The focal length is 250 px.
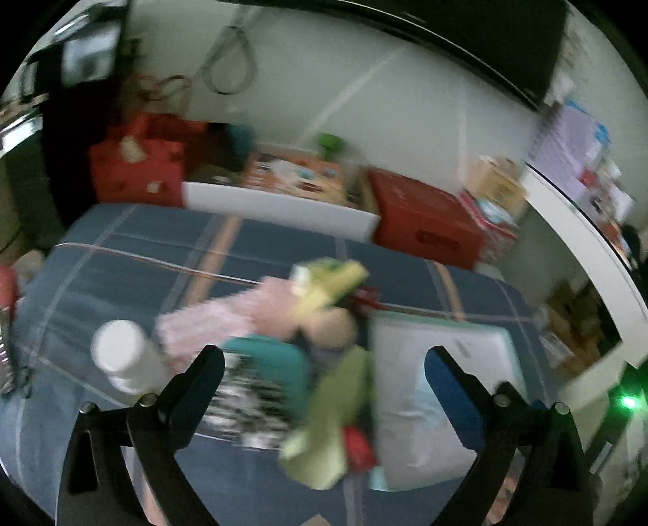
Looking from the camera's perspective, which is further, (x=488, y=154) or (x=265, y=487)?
(x=488, y=154)

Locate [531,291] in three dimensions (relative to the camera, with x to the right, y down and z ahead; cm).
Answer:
(132.8, 8.1, 116.5)

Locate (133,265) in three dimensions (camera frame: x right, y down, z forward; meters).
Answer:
(-0.288, -0.020, 0.298)

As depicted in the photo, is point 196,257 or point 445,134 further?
point 445,134

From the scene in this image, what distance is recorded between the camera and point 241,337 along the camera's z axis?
20.5cm

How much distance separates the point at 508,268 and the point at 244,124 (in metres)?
1.319

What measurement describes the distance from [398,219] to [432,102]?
409 millimetres

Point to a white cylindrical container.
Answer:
[126,356]

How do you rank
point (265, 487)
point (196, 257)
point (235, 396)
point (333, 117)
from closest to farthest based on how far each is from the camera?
point (235, 396)
point (265, 487)
point (196, 257)
point (333, 117)

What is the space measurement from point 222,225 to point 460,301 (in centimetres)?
47.4

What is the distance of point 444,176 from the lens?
723 millimetres

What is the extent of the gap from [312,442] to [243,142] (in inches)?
27.41

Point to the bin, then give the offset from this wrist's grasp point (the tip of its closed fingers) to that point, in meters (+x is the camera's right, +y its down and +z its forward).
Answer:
[437, 336], offset (0.181, 0.057, 0.226)

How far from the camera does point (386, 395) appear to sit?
0.901 feet

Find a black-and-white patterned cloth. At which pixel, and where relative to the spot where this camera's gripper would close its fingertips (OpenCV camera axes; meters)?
(243, 409), offset (-0.048, 0.044, 0.000)

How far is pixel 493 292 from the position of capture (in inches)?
19.46

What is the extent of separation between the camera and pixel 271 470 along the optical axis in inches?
7.51

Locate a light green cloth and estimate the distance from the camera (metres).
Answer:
(331, 421), 0.210 metres

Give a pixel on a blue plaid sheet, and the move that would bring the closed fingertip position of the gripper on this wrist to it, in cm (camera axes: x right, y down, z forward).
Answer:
(134, 251), offset (-30.4, -7.8, 18.5)

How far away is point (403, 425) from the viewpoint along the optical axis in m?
0.251

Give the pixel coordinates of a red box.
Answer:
[425,227]

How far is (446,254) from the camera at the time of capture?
2.006 feet

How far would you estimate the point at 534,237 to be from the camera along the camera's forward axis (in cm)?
87.9
